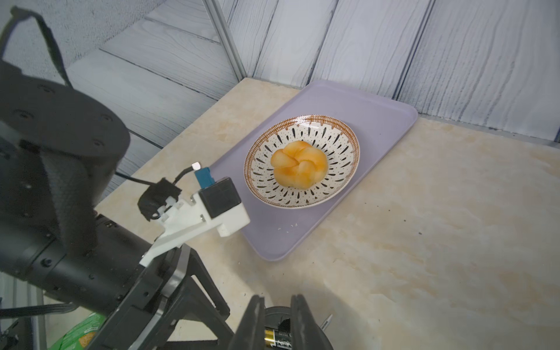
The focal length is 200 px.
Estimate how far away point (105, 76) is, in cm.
46.3
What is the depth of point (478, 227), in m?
0.243
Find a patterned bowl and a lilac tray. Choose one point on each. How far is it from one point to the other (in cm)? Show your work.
Patterned bowl: pixel (302, 134), depth ≈ 39.1 cm
Lilac tray: pixel (379, 127), depth ≈ 36.3 cm
Gap across the image ≈ 13.8 cm
Depth gap = 39.1 - 36.3 = 2.8 cm
Distance = √(gap across the image² + depth gap²) = √(13.8² + 2.8²) = 14.1 cm
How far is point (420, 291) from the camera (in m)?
0.226
